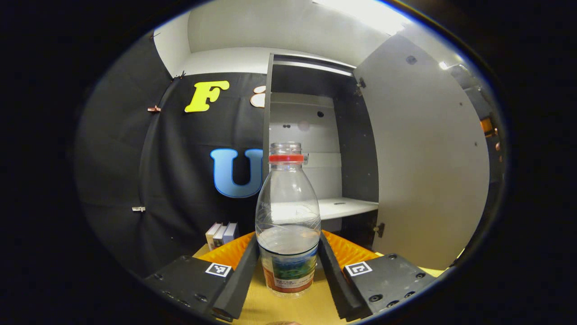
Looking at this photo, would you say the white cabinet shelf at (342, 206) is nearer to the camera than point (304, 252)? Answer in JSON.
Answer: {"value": false}
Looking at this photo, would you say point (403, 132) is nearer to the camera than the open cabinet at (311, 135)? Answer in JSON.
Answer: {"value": true}
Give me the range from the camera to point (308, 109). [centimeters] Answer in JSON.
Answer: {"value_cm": 70.1}
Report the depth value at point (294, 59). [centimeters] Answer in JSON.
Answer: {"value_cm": 43.4}
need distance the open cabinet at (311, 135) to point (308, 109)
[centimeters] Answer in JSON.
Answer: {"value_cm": 16.7}
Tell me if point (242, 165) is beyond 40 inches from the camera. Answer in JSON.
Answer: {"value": false}
